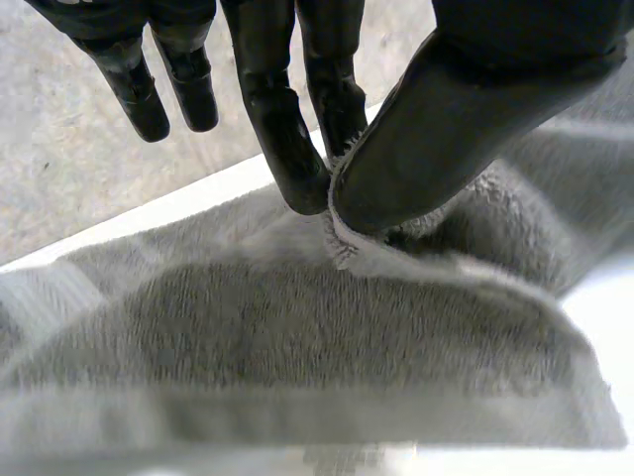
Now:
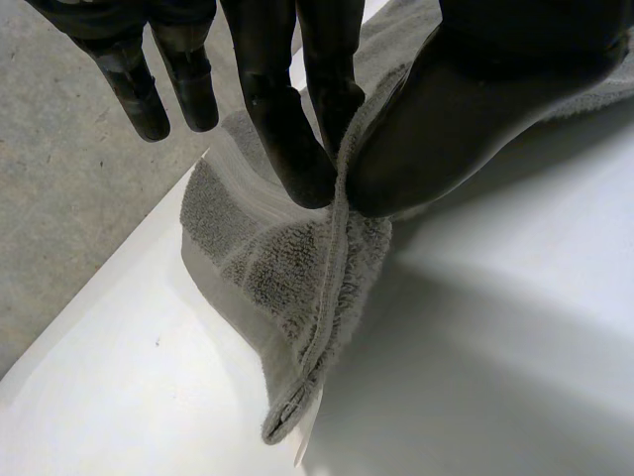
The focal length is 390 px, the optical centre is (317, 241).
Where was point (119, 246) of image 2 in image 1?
[25, 255]
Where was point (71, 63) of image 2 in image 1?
[61, 61]
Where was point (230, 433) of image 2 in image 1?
out of view
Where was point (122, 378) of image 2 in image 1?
out of view
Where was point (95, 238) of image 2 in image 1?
[1, 238]
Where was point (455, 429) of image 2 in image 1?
out of view
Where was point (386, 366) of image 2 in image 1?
out of view
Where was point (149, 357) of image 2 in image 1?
out of view
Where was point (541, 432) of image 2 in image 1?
out of view
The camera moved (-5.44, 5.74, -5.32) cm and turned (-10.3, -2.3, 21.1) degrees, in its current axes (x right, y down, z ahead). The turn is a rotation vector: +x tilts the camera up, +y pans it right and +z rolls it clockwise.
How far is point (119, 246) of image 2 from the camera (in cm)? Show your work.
In image 1: (25, 255)
Lens distortion: small
With the camera's turn undone = (25, 255) rotated by (10.3, 2.3, -21.1) degrees = (63, 284)
Parallax in x = 63 − 119 = -56 px
Pixels from centre = 63 − 317 = -254 px
Depth = (focal length × move right − pixels from centre × move ahead) / parallax = (390 × (-5.44) − (-254) × (-5.32)) / (-56) = (-2121.6 − 1351.28) / (-56) = -3472.88 / (-56) = 62.0 cm
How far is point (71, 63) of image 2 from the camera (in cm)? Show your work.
In image 1: (61, 61)
Lens distortion: small
With the camera's turn undone = (61, 61) rotated by (10.3, 2.3, -21.1) degrees = (1, 88)
Parallax in x = 1 − 71 = -70 px
Pixels from centre = 1 − 317 = -316 px
Depth = (focal length × move right − pixels from centre × move ahead) / parallax = (390 × (-5.44) − (-316) × (-5.32)) / (-70) = (-2121.6 − 1681.12) / (-70) = -3802.72 / (-70) = 54.3 cm
